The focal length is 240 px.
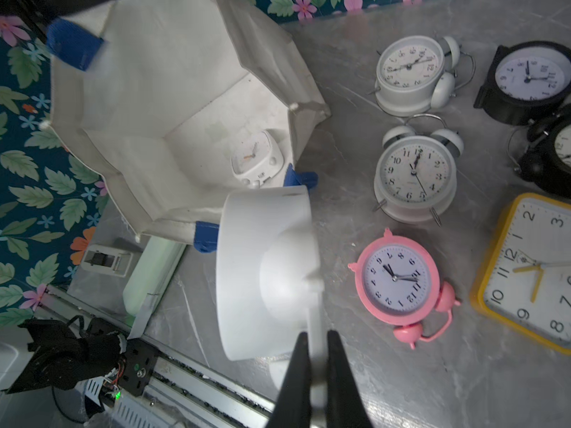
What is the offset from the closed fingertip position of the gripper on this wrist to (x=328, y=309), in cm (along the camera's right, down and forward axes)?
(5.5, 8.4, 26.3)

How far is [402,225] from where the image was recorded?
1.129 feet

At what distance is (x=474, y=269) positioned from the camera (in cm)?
29.0

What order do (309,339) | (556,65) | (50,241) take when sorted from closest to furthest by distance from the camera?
(309,339) < (556,65) < (50,241)

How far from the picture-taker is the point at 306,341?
0.09 metres

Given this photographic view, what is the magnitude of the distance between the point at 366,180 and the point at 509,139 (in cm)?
20.7

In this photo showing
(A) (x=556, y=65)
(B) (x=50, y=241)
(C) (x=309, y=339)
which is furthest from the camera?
(B) (x=50, y=241)

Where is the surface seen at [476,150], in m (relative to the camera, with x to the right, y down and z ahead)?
(0.285, -0.088, 0.325)

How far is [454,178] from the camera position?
0.937 feet

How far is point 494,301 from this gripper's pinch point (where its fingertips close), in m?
0.28

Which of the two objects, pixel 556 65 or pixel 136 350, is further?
pixel 136 350

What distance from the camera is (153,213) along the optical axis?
0.32 meters

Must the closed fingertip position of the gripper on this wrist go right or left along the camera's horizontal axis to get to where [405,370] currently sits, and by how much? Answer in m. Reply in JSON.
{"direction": "right", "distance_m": 0.143}

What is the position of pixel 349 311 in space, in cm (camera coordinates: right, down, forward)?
(9.6, 13.2, 34.4)

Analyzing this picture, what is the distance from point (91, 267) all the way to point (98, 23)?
463mm

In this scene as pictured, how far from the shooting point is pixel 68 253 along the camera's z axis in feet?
2.31

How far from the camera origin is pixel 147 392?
456 millimetres

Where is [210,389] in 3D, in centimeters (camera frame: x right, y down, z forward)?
(-11.7, 26.4, 40.8)

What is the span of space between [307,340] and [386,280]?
264mm

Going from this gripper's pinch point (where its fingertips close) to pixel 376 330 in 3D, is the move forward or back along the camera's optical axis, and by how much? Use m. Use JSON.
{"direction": "forward", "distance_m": 0.227}

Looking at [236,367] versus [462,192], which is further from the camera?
[236,367]

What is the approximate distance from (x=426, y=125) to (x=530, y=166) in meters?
0.15

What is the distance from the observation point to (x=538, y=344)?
24.3cm

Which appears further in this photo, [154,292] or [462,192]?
[154,292]

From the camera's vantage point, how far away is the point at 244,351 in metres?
0.10

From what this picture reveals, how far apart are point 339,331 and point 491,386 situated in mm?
182

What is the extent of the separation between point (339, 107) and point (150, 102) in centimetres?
31.1
